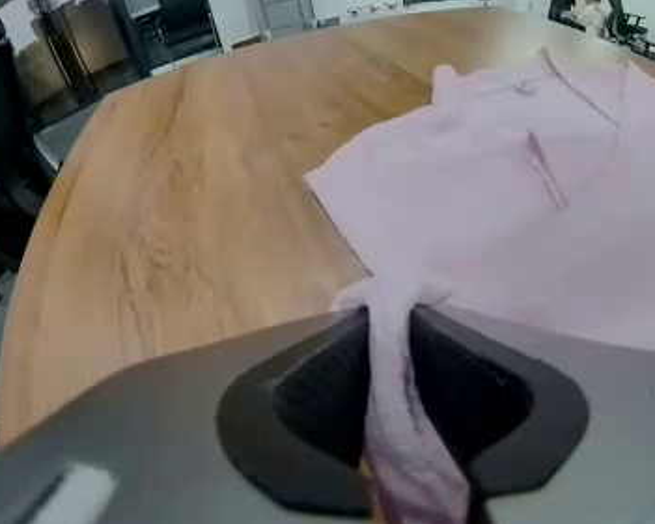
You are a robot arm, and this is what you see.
**Question:** how far away is the point at (517, 114) from the camera in this shot
I need it in cm.
**Answer:** 19.2 cm.

**Question:** depth check: the point at (278, 308) vs the point at (185, 217), which is farther
**Answer:** The point at (185, 217).

**Question:** Tell me how far into the scene the point at (254, 28) sits, measured from the camera. I need it in cm.
**Answer:** 238.8 cm.

